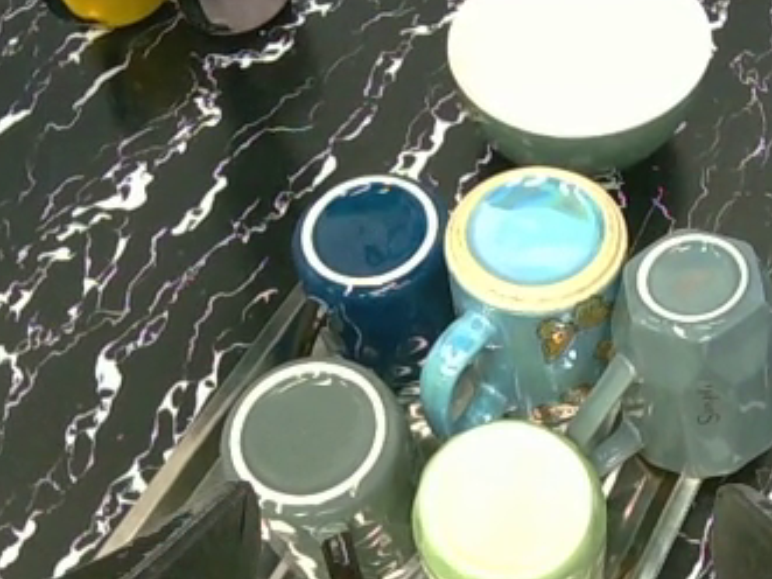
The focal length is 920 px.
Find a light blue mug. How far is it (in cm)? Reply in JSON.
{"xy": [535, 243], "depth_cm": 41.3}
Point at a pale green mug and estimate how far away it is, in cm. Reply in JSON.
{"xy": [509, 507], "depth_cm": 38.2}
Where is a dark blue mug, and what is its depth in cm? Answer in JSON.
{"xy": [369, 243], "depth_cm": 45.8}
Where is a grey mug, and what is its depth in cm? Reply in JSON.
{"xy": [696, 377], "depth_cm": 39.3}
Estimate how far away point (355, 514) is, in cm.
39.8
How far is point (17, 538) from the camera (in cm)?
48.9
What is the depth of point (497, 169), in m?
0.587
